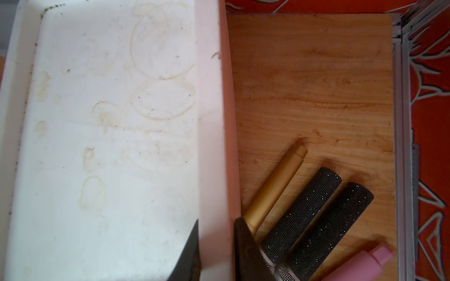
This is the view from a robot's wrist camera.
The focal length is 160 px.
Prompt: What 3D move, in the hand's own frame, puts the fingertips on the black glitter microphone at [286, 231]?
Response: 120 mm to the right / 187 mm down / 128 mm forward

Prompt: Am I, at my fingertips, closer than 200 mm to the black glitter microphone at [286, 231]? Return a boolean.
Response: False

